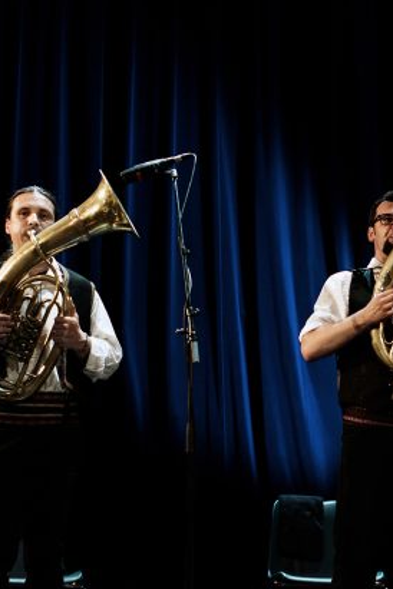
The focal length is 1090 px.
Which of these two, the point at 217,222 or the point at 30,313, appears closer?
the point at 30,313

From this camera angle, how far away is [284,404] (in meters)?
5.40

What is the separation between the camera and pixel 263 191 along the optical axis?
18.6ft

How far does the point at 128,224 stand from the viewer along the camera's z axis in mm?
4245

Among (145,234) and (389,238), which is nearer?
(389,238)

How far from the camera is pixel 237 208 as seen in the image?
5.66 meters

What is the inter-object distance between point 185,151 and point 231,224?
18.0 inches

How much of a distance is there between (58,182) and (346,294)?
80.6 inches

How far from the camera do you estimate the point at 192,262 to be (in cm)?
556

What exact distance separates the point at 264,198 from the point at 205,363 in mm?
921

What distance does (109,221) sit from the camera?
13.9 feet

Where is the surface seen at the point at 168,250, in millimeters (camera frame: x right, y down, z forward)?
(-142, -226, 5557)

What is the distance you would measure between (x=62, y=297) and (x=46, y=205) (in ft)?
1.43

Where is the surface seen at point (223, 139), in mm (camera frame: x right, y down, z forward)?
(139, -808, 5721)

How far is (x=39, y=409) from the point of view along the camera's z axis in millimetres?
4183

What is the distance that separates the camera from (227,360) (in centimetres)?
543

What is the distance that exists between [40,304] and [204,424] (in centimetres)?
144

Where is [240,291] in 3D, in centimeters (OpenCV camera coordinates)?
(22, -1, 552)

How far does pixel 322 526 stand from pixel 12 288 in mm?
1879

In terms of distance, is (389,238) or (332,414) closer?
(389,238)

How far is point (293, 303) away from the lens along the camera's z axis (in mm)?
5533
